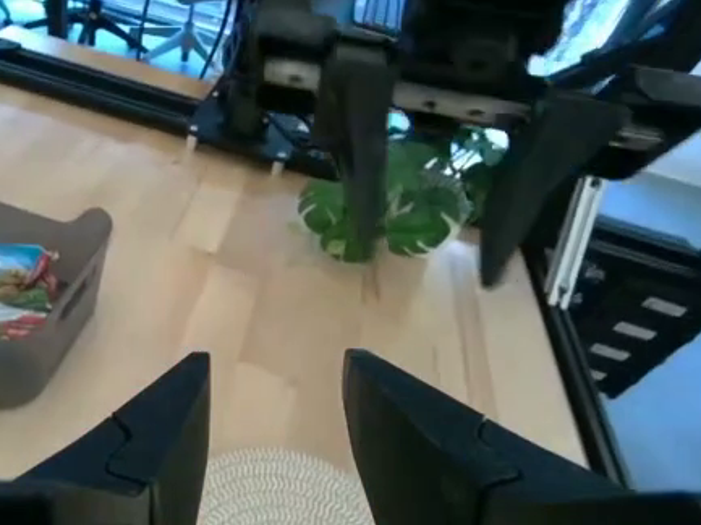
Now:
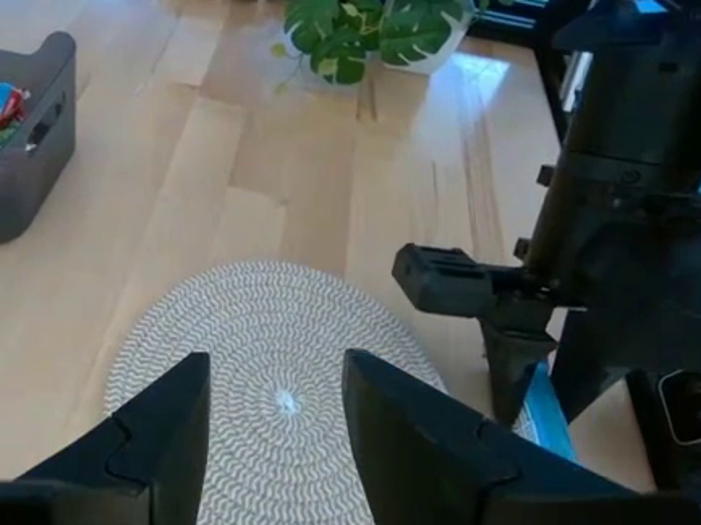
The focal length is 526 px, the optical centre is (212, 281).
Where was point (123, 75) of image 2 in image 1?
[145, 236]
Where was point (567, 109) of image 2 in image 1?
[552, 303]
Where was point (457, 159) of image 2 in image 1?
[455, 347]
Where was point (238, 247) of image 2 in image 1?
[248, 428]
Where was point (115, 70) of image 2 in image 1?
[137, 231]
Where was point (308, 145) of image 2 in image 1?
[316, 322]
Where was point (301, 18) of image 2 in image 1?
[315, 202]
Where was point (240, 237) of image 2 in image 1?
[250, 417]
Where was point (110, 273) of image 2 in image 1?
hidden
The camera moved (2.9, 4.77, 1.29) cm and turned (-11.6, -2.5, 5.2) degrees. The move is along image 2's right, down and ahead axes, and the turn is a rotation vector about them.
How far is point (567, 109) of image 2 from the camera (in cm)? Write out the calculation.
In image 1: (552, 303)
Lens distortion: small
With the camera's turn undone = (552, 303) rotated by (11.6, 2.5, -5.2) degrees = (588, 161)
Parallax in y = 161 - 109 = 52 px
Pixels from centre = 161 - 281 = -120 px
Depth = (focal length · move down - pixels from centre · move ahead) / parallax = (526 · 4.77 - (-120) · 1.29) / 52 = (2509.02 - (-154.8)) / 52 = 2663.82 / 52 = 51.2 cm
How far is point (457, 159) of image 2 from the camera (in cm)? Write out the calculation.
In image 1: (455, 347)
Lens distortion: small
With the camera's turn undone = (455, 347) rotated by (11.6, 2.5, -5.2) degrees = (484, 217)
Parallax in y = 217 - 159 = 58 px
Pixels from centre = 217 - 281 = -64 px
Depth = (focal length · move down - pixels from centre · move ahead) / parallax = (526 · 4.77 - (-64) · 1.29) / 58 = (2509.02 - (-82.56)) / 58 = 2591.58 / 58 = 44.7 cm
